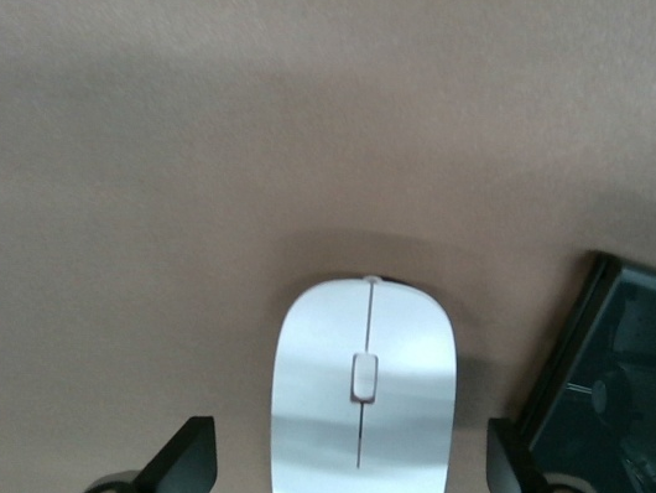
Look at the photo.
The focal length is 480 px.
distance left right from fingers to the white mouse at (364,418)? Answer in mm. No need to be exact. Reply in plain English.
That's 5 mm right.
Gripper vs the white mouse at (364,418) in the camera picture: move up or move down to point straight at it? Reply in plain English.
Shift up, then it points at the white mouse at (364,418).
Report the depth value at the white mouse at (364,418). Answer in mm. No need to be exact. Reply in plain English.
It's roughly 142 mm from the lens.
